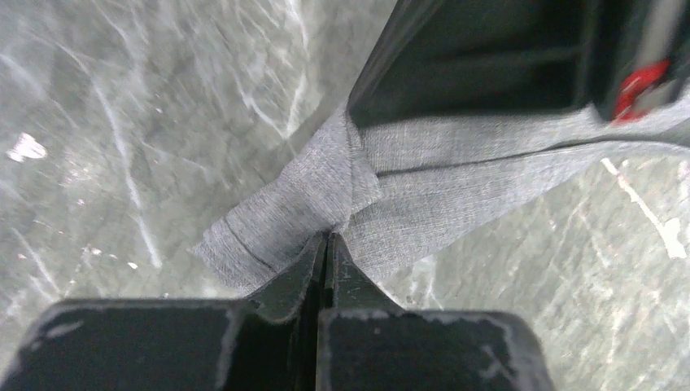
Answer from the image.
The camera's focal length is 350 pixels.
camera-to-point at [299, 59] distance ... 0.156 m.
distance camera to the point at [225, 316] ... 0.033 m.
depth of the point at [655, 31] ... 0.079 m.
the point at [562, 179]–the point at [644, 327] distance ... 0.148 m.
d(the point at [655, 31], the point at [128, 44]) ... 0.171 m.
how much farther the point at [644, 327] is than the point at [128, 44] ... 0.102 m.
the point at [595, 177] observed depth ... 0.207 m.
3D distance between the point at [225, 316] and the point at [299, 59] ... 0.143 m.
